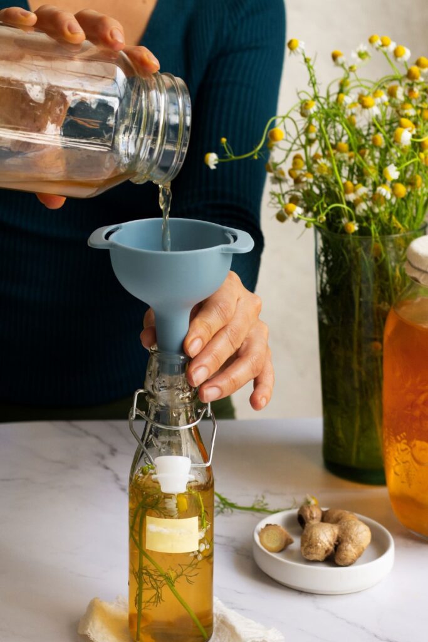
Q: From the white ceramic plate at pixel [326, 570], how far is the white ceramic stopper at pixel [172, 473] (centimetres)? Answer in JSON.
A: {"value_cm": 17.3}
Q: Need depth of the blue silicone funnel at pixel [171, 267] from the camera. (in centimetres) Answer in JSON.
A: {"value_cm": 92.3}
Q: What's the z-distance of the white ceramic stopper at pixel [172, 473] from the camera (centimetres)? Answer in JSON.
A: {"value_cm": 96.9}
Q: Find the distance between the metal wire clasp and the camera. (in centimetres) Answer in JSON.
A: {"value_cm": 97.7}
